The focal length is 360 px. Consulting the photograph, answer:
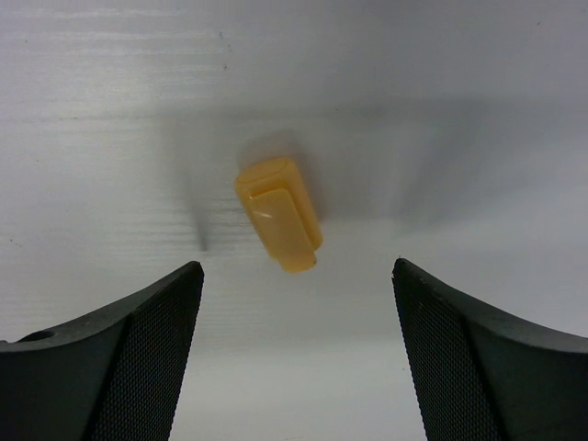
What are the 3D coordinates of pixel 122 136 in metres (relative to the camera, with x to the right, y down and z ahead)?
(-0.060, -0.029, 0.121)

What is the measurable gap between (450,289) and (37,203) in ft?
0.49

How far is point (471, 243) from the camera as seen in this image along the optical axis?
172 millimetres

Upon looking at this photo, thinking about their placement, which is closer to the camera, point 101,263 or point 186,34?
point 186,34

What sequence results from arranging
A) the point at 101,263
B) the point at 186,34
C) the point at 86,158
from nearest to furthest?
the point at 186,34 → the point at 86,158 → the point at 101,263

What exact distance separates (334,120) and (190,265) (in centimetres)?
7.6

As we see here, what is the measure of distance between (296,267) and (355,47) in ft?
0.27

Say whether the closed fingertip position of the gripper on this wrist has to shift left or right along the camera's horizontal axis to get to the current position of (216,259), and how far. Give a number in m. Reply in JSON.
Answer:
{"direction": "left", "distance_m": 0.035}

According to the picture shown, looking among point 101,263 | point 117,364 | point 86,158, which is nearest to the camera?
point 117,364

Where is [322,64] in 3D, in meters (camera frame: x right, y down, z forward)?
(0.007, -0.050, 0.113)

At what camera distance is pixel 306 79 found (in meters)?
0.12

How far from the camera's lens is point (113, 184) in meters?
0.13

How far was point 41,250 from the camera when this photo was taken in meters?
0.15

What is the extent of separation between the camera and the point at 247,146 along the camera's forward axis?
0.13 metres

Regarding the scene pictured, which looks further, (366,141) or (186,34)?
(366,141)

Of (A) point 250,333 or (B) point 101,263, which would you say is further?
(A) point 250,333

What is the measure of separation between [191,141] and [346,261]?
0.09 metres

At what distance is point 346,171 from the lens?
0.457 feet

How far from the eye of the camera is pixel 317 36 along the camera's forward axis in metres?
0.11

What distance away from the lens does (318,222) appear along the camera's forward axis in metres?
0.15

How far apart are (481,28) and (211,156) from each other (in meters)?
0.10

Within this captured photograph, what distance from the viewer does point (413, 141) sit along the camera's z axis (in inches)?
5.28

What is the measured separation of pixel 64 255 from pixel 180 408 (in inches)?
5.87

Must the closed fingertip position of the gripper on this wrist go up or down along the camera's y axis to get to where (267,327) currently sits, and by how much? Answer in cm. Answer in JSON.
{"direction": "down", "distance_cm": 3.9}

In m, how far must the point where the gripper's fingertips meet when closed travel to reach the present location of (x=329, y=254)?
0.02

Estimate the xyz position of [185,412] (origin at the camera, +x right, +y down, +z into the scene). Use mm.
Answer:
(-80, 134, 250)

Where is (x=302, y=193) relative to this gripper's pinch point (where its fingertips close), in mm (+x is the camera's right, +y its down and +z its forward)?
(3, -29, -17)
